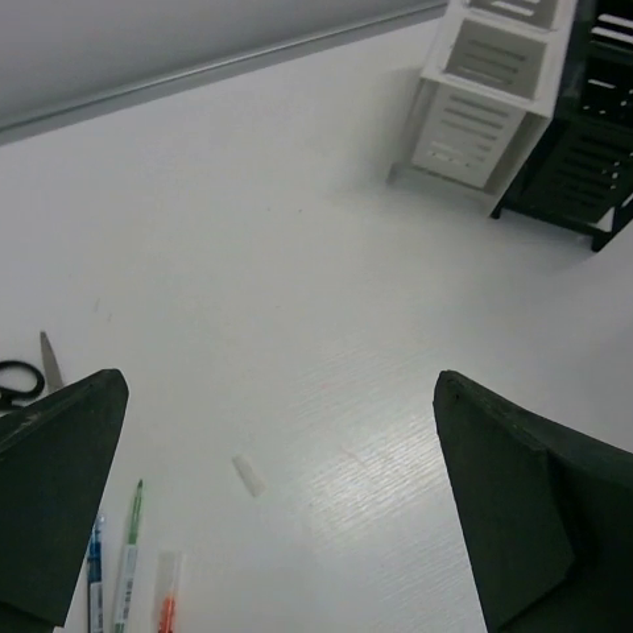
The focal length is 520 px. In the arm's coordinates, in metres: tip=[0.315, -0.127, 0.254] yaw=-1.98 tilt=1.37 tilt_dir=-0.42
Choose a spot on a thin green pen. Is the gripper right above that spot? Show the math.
Thin green pen: at (131, 547)
Going straight down, the gripper lands at: (275, 509)
Error right in the image ≈ -0.100 m
Error up in the image ≈ -0.027 m
Image right, in the arm's axes = (cos(yaw), sin(yaw)) = (cos(-1.98), sin(-1.98)) = (-0.398, -0.917)
Image up, in the arm's axes = (-sin(yaw), cos(yaw)) = (0.917, -0.398)
Move = error right × image right + error up × image up = -0.100 × (-0.398, -0.917) + (-0.027) × (0.917, -0.398) = (0.015, 0.102) m
Target = tip + move = (0.315, -0.127) + (0.015, 0.102) = (0.330, -0.025) m
Distance to move = √(0.015² + 0.102²) = 0.103 m
Lined up (within 0.02 m)? 0.103 ≥ 0.02, so no
